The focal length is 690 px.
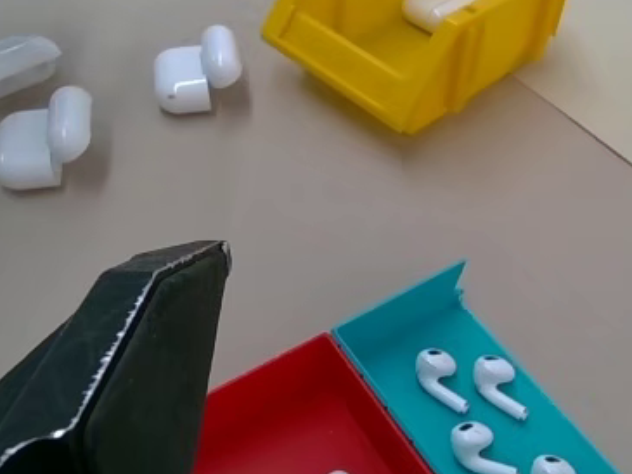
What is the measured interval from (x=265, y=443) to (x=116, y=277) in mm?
204

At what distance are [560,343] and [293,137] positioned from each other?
0.605 feet

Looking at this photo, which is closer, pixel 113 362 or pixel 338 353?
pixel 113 362

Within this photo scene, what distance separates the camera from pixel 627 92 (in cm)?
42.4

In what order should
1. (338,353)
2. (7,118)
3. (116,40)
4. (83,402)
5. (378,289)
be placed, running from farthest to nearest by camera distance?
(116,40)
(7,118)
(378,289)
(338,353)
(83,402)

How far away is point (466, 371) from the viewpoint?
28.8cm

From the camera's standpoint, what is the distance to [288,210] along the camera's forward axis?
35.4 cm

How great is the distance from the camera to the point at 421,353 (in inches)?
11.07

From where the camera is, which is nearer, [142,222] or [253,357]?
[253,357]

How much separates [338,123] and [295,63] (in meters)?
0.064

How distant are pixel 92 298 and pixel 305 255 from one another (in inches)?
10.24

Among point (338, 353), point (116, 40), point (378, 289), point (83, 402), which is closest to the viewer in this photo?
point (83, 402)

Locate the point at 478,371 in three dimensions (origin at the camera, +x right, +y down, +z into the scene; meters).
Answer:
(0.068, 0.055, 0.280)

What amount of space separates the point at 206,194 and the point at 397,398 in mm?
149

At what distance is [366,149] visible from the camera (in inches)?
15.15

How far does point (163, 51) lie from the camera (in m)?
0.443

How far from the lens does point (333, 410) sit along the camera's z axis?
0.275 m

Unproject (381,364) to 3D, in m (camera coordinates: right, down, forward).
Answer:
(0.028, 0.054, 0.291)

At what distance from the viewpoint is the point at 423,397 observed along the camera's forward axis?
0.921ft

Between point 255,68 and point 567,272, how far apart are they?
0.750 feet

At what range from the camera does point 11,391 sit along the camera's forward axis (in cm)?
6.4

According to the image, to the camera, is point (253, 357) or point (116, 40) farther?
point (116, 40)

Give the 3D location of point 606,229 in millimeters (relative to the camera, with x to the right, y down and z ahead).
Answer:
(153, -4, 345)
